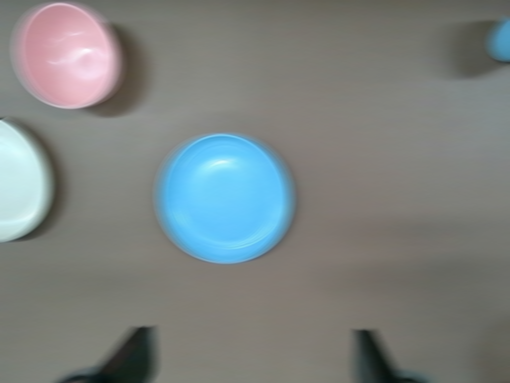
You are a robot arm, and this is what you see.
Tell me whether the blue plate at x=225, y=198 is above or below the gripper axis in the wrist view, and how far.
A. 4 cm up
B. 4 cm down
A
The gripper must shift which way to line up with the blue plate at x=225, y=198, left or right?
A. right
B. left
B
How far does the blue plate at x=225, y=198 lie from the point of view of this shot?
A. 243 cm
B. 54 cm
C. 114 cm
B
